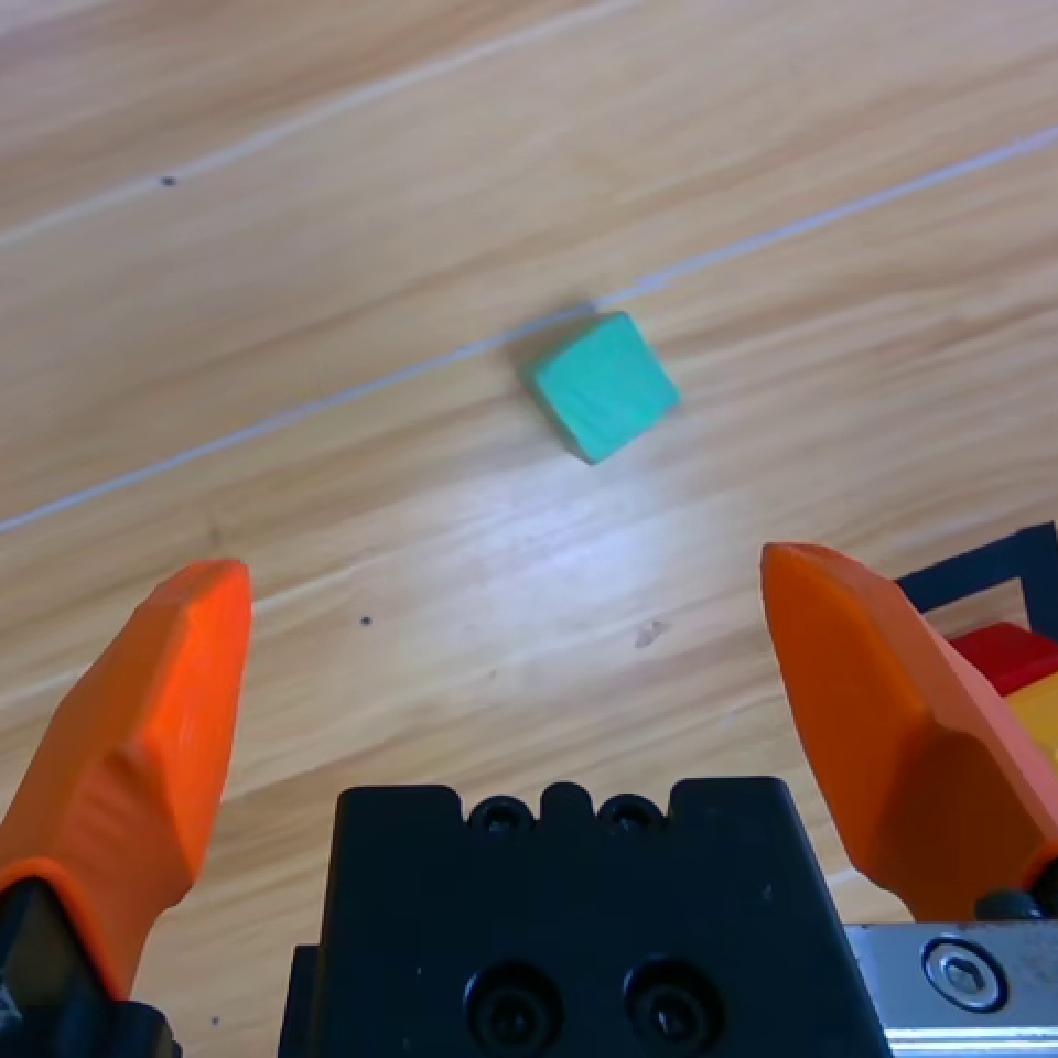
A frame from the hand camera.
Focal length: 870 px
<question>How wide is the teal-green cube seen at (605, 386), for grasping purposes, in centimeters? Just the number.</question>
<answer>4.2</answer>
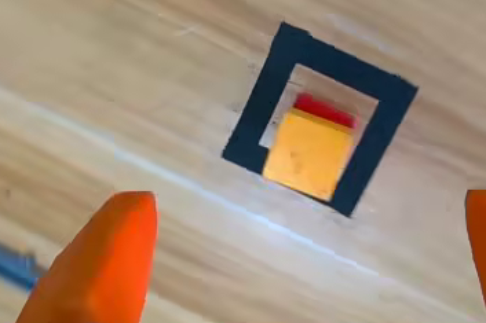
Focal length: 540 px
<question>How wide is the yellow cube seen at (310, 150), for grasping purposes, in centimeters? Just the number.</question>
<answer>4.1</answer>
